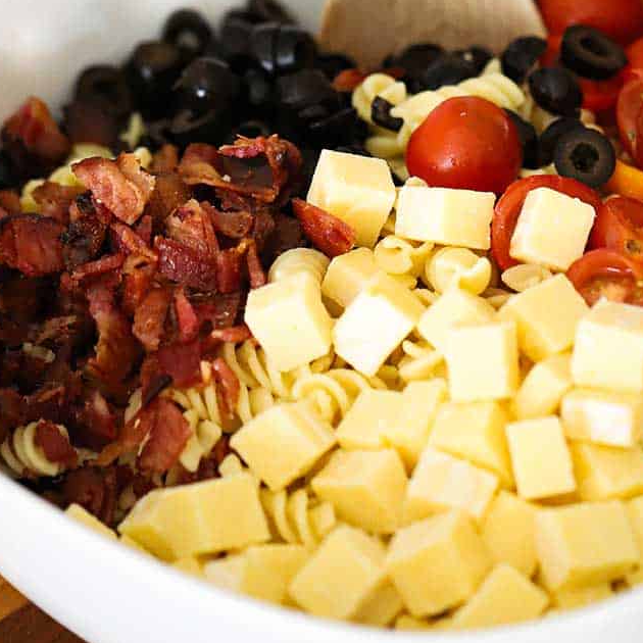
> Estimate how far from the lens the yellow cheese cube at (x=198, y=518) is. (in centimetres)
38.5cm
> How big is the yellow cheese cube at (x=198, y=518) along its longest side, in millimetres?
23mm
